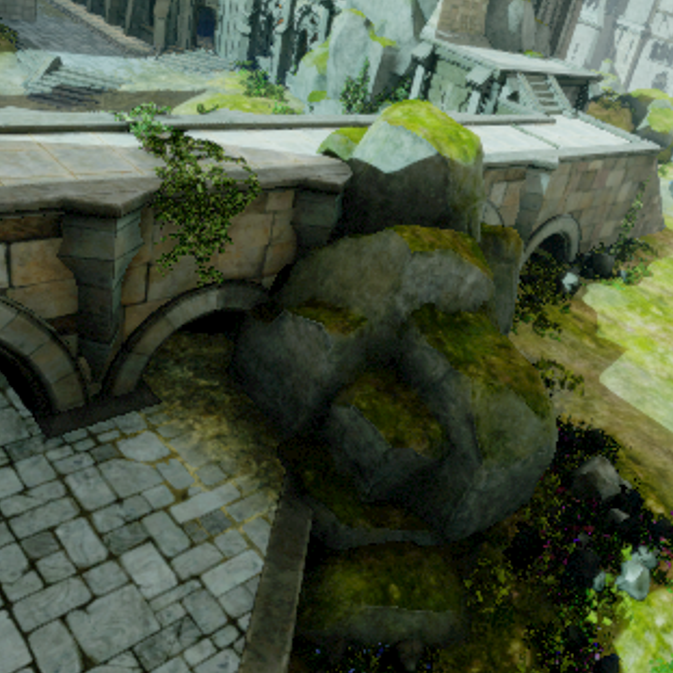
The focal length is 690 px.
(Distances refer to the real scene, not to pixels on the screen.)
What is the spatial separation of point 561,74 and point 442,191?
1888 cm

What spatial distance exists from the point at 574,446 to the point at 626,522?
2693mm

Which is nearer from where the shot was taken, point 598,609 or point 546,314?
point 598,609

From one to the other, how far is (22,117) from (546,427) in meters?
12.6

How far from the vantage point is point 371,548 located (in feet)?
46.2

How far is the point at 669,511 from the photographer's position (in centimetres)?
1574

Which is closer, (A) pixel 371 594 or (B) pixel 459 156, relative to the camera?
(A) pixel 371 594

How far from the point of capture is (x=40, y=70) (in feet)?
115

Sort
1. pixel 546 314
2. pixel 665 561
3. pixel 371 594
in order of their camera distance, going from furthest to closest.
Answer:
pixel 546 314 > pixel 665 561 > pixel 371 594

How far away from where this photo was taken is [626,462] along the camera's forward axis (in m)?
17.0

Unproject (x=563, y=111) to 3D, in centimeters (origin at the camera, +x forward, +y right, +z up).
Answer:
(2942, 1030, 1021)

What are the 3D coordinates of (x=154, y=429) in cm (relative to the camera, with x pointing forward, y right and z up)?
(1570, -369, -189)

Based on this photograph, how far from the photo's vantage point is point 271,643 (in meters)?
11.9

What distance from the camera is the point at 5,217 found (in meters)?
12.4

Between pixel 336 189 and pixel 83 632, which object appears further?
pixel 336 189

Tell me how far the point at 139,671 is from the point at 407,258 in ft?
27.5

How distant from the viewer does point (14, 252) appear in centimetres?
1293

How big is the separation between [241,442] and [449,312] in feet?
17.4

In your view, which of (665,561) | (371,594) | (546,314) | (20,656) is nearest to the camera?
(20,656)

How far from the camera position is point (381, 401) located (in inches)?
565

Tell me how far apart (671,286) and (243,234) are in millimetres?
19762

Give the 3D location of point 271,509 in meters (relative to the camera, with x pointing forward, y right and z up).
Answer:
(14.32, -1.15, -3.34)

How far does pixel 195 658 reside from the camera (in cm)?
1163
